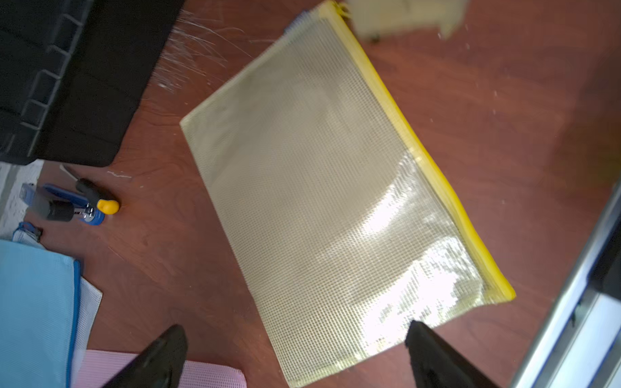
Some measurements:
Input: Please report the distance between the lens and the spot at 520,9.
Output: 8.8 inches
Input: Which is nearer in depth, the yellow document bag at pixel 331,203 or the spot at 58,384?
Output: the yellow document bag at pixel 331,203
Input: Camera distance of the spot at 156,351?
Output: 2.9 inches
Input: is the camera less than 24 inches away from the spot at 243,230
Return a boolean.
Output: true
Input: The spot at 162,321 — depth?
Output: 12.1 inches
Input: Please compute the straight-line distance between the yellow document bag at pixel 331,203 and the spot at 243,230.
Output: 4.6 inches
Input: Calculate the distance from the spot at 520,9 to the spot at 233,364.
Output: 18.2 inches
